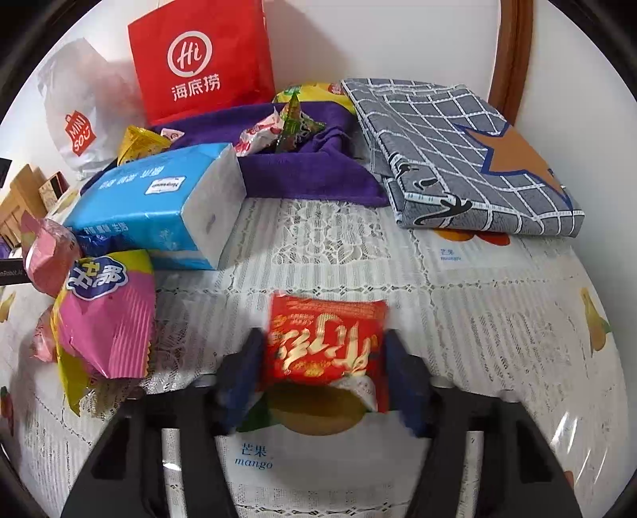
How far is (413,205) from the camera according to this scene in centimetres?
14.6

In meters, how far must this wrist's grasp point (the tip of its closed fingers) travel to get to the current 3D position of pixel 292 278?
0.042

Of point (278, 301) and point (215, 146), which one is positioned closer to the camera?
point (278, 301)

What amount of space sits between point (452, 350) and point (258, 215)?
0.540ft

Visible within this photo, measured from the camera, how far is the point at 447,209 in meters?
0.148

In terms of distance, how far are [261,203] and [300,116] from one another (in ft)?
0.389

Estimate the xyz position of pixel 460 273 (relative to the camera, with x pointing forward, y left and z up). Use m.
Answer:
(0.148, -0.093, -0.002)

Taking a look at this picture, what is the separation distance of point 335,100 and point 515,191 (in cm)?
28.6

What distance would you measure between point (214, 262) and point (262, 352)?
0.079m

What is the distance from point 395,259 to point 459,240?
0.200 feet

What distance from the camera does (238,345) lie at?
0.399 ft

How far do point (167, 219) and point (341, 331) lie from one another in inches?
4.15

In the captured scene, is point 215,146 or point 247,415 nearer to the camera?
point 247,415

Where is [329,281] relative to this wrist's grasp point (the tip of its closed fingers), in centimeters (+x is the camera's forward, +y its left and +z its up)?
(1.7, -0.3, 3.0)

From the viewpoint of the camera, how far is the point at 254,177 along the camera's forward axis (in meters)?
0.187

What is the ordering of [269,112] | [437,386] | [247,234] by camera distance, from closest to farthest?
[437,386], [247,234], [269,112]

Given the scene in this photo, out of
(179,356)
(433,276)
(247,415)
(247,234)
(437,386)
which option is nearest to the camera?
(437,386)

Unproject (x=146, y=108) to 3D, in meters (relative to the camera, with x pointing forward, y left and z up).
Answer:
(0.280, 0.318, 0.293)

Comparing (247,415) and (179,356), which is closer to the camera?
(247,415)

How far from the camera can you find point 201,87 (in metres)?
0.271

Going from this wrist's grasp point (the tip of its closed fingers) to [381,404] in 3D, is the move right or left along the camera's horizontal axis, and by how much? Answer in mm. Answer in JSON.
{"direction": "right", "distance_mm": 25}

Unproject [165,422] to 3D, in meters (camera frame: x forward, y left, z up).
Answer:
(0.055, 0.051, -0.048)

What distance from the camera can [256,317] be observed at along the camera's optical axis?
13.2 centimetres

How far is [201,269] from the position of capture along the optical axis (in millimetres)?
150

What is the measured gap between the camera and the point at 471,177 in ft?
0.597

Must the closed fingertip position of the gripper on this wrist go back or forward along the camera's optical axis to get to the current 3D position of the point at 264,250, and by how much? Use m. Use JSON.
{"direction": "forward", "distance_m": 0.034}

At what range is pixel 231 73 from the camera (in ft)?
0.846
